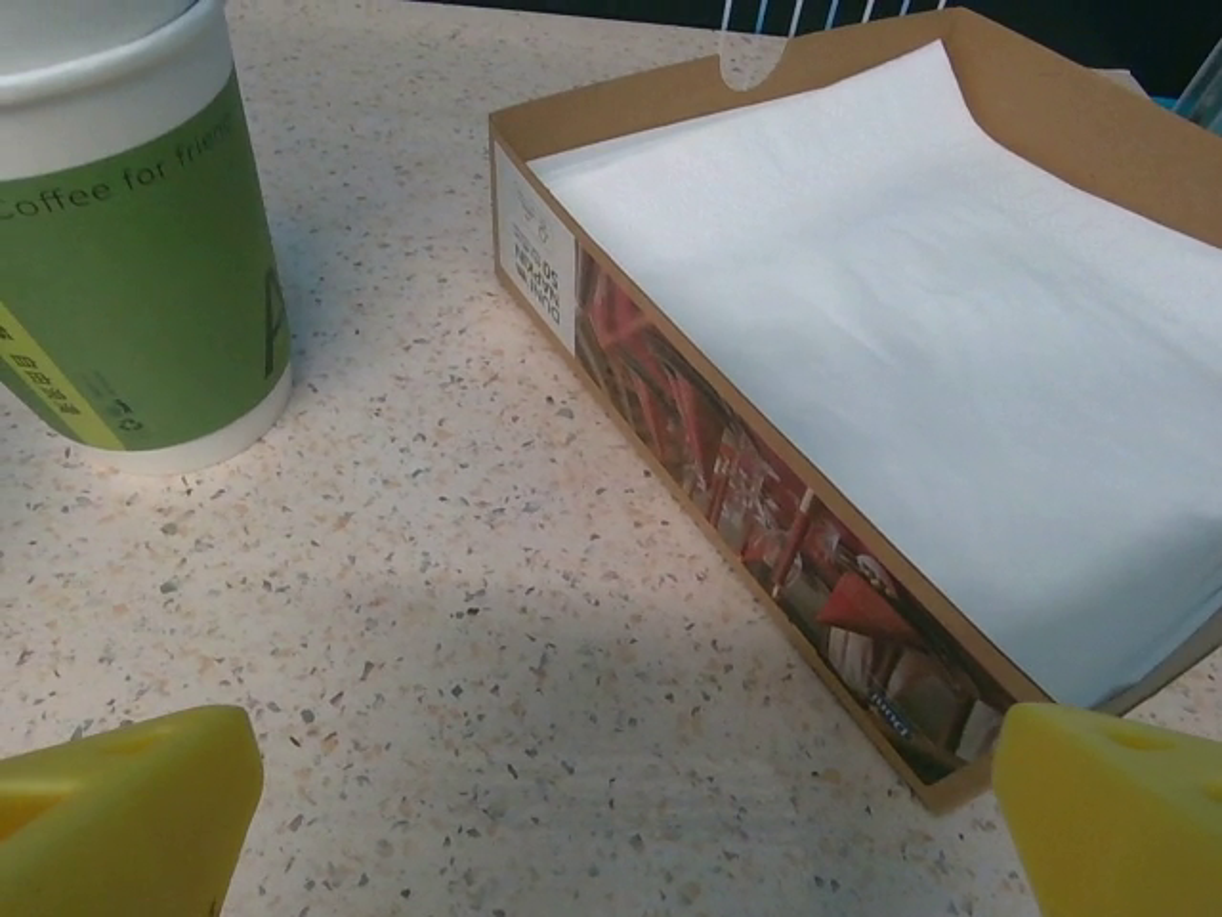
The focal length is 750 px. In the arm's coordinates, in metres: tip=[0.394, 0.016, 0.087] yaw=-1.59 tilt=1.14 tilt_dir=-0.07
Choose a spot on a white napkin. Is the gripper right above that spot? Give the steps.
White napkin: at (986, 344)
Spot straight below the gripper: (589, 870)
Offset right in the image: about 0.116 m
Offset up in the image: about 0.138 m
Image right, in the arm's axes = (cos(yaw), sin(yaw)) = (cos(-1.59), sin(-1.59)) = (-0.019, -1.000)
Image up, in the arm's axes = (-sin(yaw), cos(yaw)) = (1.000, -0.019)
Move = offset right * image right + offset up * image up = 0.116 * (-0.019, -1.000) + 0.138 * (1.000, -0.019) = (0.136, -0.119) m
Target = tip + move = (0.394, 0.016) + (0.136, -0.119) = (0.530, -0.103) m
Length of the move = sqrt(0.136^2 + (-0.119)^2) = 0.181 m
Lined up (within 0.02 m)? 0.181 >= 0.02, so no
